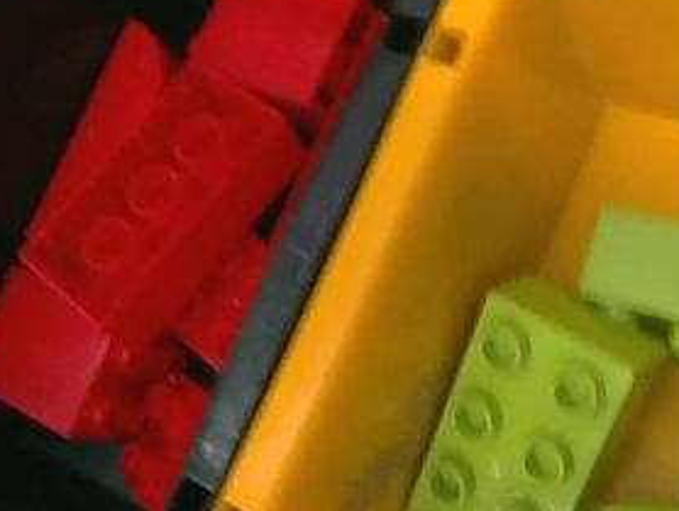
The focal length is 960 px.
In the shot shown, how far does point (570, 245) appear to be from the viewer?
224 mm

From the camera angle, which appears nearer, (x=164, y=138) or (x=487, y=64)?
(x=487, y=64)

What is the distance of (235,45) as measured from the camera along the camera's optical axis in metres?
0.241

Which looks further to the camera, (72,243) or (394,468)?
(72,243)

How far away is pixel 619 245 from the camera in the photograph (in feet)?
0.617

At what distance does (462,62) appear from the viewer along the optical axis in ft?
0.537

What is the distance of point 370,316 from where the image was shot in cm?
16.3

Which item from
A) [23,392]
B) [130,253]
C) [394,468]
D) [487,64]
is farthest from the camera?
[23,392]

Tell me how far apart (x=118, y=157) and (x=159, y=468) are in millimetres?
74

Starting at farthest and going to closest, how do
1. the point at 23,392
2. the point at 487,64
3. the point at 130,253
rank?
the point at 23,392 > the point at 130,253 > the point at 487,64

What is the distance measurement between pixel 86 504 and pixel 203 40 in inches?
4.84

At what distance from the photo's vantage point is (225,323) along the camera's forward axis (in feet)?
0.760

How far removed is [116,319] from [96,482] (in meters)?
0.068

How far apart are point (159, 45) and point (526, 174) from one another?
0.354 feet

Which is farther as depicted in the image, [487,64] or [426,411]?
[426,411]

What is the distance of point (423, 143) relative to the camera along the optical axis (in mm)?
163

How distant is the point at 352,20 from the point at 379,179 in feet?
0.263

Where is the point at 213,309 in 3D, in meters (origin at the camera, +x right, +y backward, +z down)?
(-0.030, -0.234, 0.013)

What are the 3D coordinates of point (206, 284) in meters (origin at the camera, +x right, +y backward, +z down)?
(-0.032, -0.234, 0.007)

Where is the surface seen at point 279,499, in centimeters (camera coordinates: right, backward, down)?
(-1.0, -15.8, 4.0)

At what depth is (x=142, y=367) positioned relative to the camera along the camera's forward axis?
9.49 inches

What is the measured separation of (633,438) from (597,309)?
0.036m

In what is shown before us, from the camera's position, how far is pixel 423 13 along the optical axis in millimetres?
169
